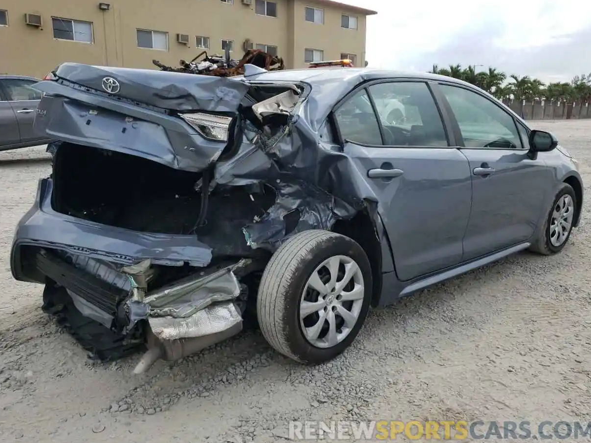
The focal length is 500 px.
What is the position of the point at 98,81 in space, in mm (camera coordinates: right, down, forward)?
(-973, -693, 2473)

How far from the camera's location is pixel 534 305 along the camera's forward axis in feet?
12.1

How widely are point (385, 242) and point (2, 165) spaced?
363 inches

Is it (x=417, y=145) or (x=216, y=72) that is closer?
(x=417, y=145)

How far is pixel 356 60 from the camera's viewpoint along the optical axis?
32790mm

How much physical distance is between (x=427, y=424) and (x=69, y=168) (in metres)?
2.51

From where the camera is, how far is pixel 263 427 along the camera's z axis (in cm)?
236

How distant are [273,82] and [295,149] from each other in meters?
0.69

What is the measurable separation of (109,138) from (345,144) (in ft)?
4.20

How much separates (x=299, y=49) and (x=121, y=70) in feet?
92.9

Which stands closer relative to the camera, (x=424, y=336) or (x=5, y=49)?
(x=424, y=336)

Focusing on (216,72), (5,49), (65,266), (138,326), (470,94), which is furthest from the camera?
(5,49)

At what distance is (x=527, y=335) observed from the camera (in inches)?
127

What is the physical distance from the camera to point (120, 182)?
334 cm

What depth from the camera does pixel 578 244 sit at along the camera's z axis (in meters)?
5.07

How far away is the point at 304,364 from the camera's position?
2.82 meters

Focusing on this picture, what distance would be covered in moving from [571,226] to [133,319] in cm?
432

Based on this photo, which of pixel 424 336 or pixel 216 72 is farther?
pixel 216 72

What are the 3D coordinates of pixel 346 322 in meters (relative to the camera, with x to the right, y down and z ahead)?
(0.29, 0.58, 2.89)

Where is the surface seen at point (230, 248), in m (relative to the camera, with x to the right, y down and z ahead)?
(-0.34, 0.14, 2.63)

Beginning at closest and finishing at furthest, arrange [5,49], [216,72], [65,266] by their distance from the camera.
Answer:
[65,266] → [216,72] → [5,49]

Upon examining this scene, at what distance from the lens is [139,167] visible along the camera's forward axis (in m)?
3.24

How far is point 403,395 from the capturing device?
8.51 feet
